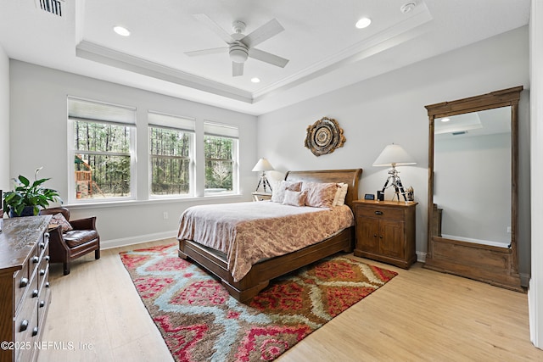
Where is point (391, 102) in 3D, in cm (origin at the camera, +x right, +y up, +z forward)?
(177, 116, 364)

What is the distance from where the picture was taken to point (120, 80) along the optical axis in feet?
12.8

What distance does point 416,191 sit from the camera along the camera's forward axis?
11.1 feet

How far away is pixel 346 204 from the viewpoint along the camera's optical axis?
13.0 ft

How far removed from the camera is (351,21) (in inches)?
107

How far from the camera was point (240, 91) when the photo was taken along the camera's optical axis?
4.88m

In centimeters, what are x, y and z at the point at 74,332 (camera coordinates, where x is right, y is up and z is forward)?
(-145, -112, 182)

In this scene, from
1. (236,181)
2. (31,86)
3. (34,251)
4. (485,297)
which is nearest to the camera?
(34,251)

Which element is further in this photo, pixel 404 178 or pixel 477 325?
pixel 404 178

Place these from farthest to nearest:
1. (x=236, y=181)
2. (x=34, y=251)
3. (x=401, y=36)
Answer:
(x=236, y=181) → (x=401, y=36) → (x=34, y=251)

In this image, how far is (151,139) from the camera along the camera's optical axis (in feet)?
14.9

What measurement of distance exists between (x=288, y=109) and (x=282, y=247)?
3431 mm

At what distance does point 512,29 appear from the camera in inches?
104

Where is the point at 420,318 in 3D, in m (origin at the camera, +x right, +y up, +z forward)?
(1.22, -1.12, 2.02)

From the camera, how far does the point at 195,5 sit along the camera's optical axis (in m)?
2.47

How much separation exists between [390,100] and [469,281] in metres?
2.52

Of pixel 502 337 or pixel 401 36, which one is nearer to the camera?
pixel 502 337

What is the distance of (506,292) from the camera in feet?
7.95

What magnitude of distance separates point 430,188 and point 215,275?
112 inches

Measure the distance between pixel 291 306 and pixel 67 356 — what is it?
1.61 meters

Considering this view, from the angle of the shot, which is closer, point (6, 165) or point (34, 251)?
point (34, 251)

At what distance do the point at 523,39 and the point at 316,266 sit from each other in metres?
3.36

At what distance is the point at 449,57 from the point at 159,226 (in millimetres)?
5113
